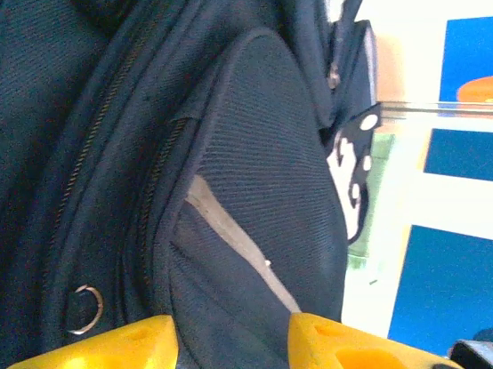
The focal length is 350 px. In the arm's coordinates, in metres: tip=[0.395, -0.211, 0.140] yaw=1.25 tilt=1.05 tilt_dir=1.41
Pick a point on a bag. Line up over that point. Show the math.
Bag: at (175, 193)
Going straight down, the gripper lands at: (187, 315)
Error right in the image ≈ 0.004 m
Error up in the image ≈ 0.035 m
Image right, in the arm's axes = (cos(yaw), sin(yaw)) = (cos(1.25), sin(1.25)) = (0.315, 0.949)
Image up, in the arm's axes = (-sin(yaw), cos(yaw)) = (-0.949, 0.315)
Move = error right · image right + error up · image up = 0.004 · (0.315, 0.949) + 0.035 · (-0.949, 0.315) = (-0.032, 0.015) m
Target = tip + move = (0.395, -0.211) + (-0.032, 0.015) = (0.363, -0.196) m
Length of the move = √((-0.032)² + 0.015²) = 0.035 m
Lined up before moving (within 0.02 m)? 0.035 ≥ 0.02, so no
